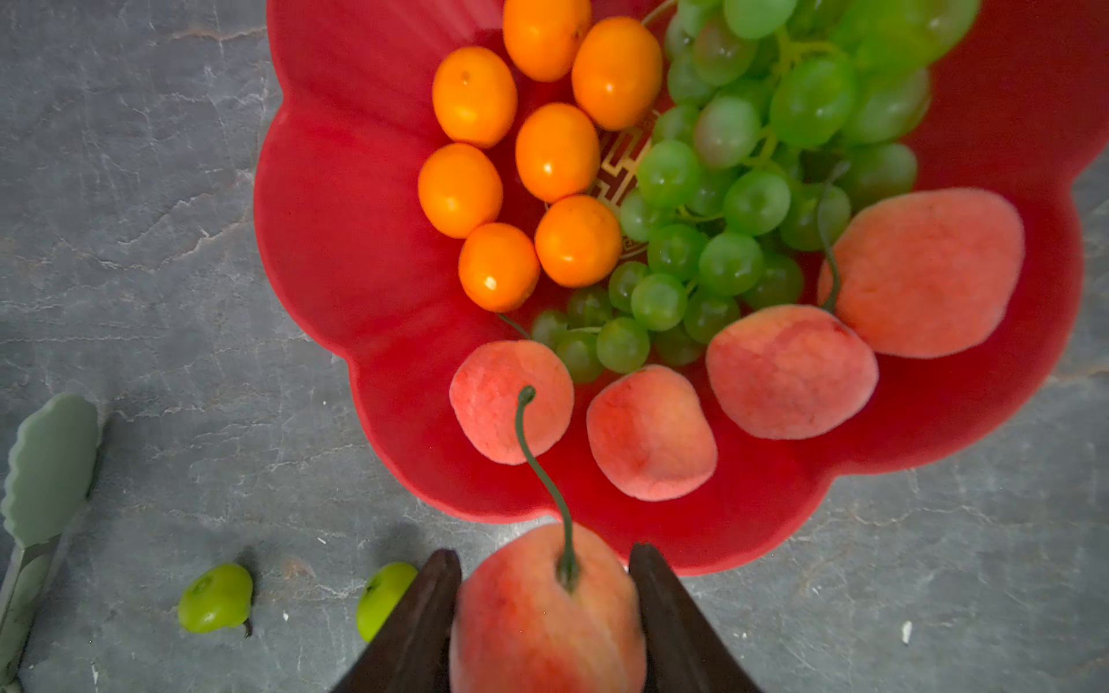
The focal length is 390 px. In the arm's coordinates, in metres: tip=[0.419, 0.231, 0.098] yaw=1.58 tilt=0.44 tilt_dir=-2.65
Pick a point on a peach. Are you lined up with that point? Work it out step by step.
Peach: at (541, 625)
Where the gripper would land: (538, 567)
Error right in the picture: about 0.006 m
Error up in the picture: about 0.003 m
Picture right, in the arm's axes = (cos(yaw), sin(yaw)) = (cos(1.58), sin(1.58)) = (-0.009, 1.000)
Picture up, in the arm's axes = (-sin(yaw), cos(yaw)) = (-1.000, -0.009)
Move = error right * picture right + error up * picture up = 0.006 * (-0.009, 1.000) + 0.003 * (-1.000, -0.009) = (-0.003, 0.006) m
Goal = tip + move = (0.419, 0.231) + (-0.003, 0.006) = (0.416, 0.237) m
Length of the move = sqrt((-0.003)^2 + 0.006^2) = 0.007 m
Lined up (within 0.02 m)? 0.007 < 0.02, so yes
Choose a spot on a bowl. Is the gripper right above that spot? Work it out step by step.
Bowl: at (336, 252)
Where the gripper would land: (538, 567)
Error right in the picture: about -0.087 m
Error up in the picture: about 0.079 m
Picture right, in the arm's axes = (cos(yaw), sin(yaw)) = (cos(1.58), sin(1.58)) = (-0.009, 1.000)
Picture up, in the arm's axes = (-sin(yaw), cos(yaw)) = (-1.000, -0.009)
Move = error right * picture right + error up * picture up = -0.087 * (-0.009, 1.000) + 0.079 * (-1.000, -0.009) = (-0.078, -0.088) m
Goal = tip + move = (0.419, 0.231) + (-0.078, -0.088) = (0.341, 0.143) m
Length of the move = sqrt((-0.078)^2 + (-0.088)^2) = 0.118 m
Lined up (within 0.02 m)? 0.118 >= 0.02, so no
